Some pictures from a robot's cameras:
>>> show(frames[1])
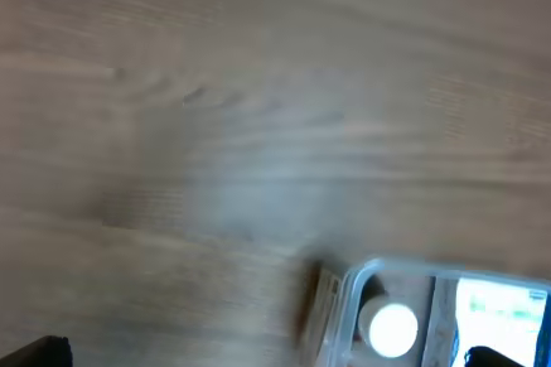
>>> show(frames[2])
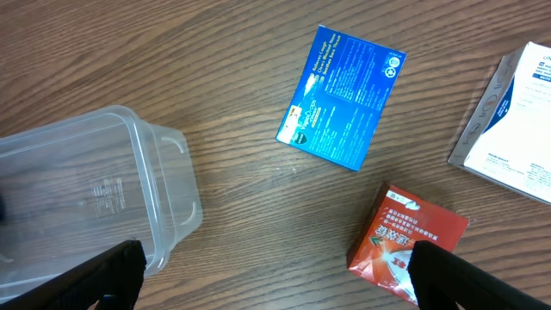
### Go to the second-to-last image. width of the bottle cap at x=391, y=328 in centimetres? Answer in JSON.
{"answer_cm": 3.5}

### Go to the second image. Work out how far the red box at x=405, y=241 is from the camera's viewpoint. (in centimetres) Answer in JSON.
{"answer_cm": 24.1}

